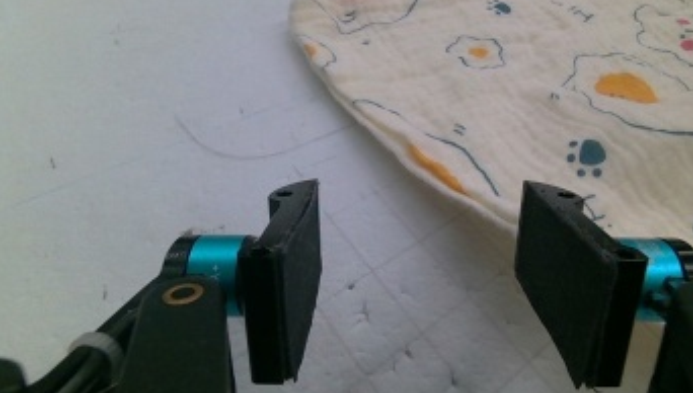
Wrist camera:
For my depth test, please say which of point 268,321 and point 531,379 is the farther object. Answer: point 531,379
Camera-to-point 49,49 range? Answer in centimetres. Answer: about 19.3cm
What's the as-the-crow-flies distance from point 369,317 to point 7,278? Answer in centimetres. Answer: about 10.2cm
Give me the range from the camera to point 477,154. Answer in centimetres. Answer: about 16.9cm
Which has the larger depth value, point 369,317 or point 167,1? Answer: point 167,1
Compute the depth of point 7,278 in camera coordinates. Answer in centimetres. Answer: about 12.9cm
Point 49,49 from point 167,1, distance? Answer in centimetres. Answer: about 5.9cm
